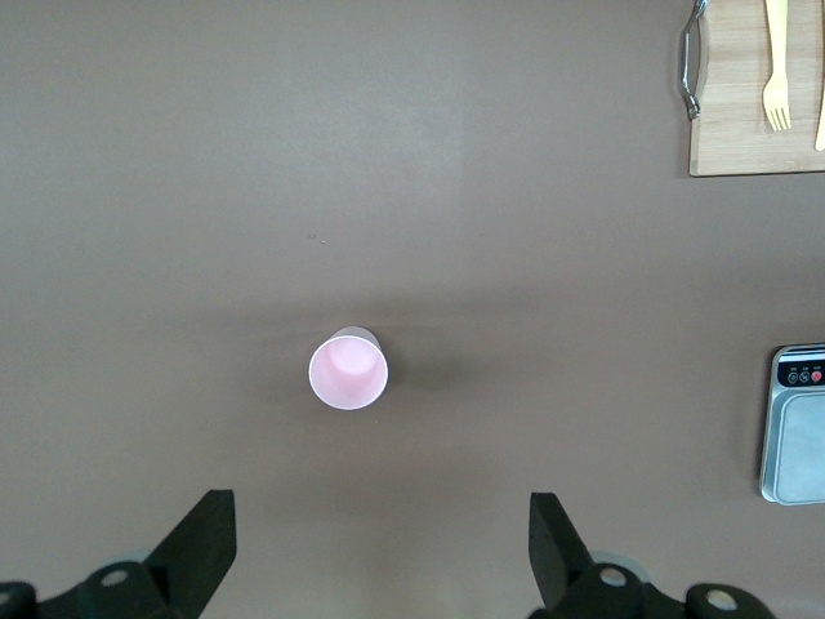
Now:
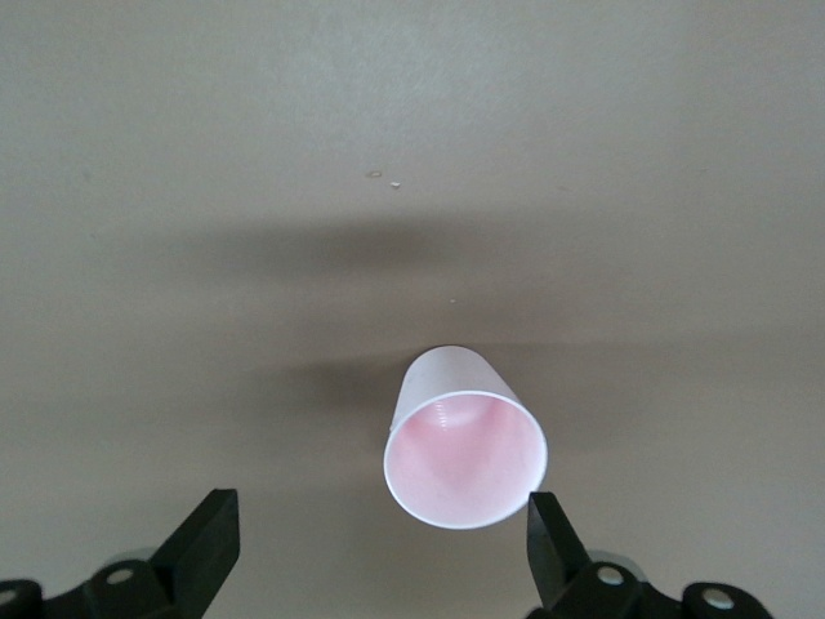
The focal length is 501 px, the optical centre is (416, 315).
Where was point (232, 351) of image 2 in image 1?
[237, 329]
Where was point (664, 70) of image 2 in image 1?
[455, 185]
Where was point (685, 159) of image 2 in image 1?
[471, 228]
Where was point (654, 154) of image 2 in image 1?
[454, 225]
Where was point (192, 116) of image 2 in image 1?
[222, 209]
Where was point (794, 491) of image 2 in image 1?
[564, 417]
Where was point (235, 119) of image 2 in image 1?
[243, 210]
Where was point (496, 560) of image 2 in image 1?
[390, 460]
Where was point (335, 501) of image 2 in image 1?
[293, 418]
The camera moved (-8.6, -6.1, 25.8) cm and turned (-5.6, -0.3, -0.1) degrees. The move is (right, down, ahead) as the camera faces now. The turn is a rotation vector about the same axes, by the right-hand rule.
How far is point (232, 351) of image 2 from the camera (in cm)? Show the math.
In image 1: (237, 329)
Lens distortion: small
With the camera's turn undone = (237, 329) rotated by (5.6, 0.3, 0.1) degrees = (240, 280)
Disparity in y = 280 - 351 = -71 px
Pixels from centre = 280 - 315 = -35 px
Depth = (focal length * move down - pixels from centre * move ahead) / disparity = (501 * (-6.1) - (-35) * 25.8) / (-71) = (-3056.1 - (-903)) / (-71) = -2153.1 / (-71) = 30.3 cm
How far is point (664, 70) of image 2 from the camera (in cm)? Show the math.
In image 1: (455, 185)
Lens distortion: small
With the camera's turn undone = (455, 185) rotated by (5.6, 0.3, 0.1) degrees = (459, 131)
Disparity in x = 459 - 664 = -205 px
Pixels from centre = 459 - 416 = 43 px
Depth = (focal length * move right - pixels from centre * move ahead) / disparity = (501 * (-8.6) - 43 * 25.8) / (-205) = (-4308.6 - 1109.4) / (-205) = -5418 / (-205) = 26.4 cm
